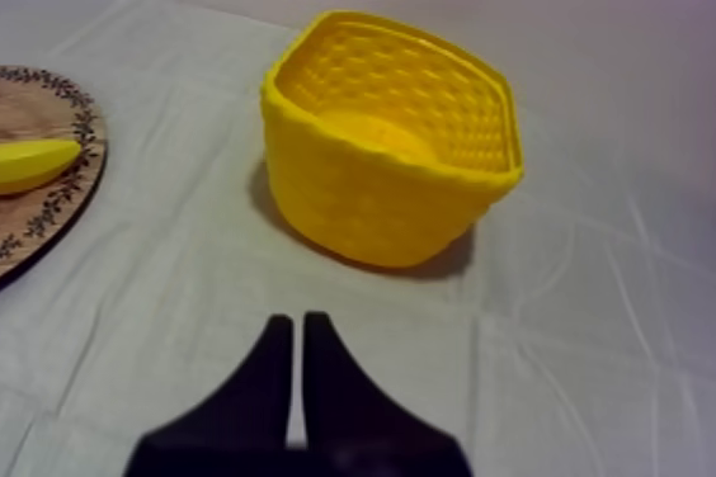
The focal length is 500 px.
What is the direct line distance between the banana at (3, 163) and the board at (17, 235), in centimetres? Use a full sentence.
A string stretched from the banana to the board would measure 5.5 cm.
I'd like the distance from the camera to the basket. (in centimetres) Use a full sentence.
In this image, the depth of the basket is roughly 27.3 cm.
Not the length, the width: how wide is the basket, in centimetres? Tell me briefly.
Width-wise, the basket comes in at 16.4 cm.
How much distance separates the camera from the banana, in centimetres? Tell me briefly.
The camera is separated from the banana by 29.5 cm.
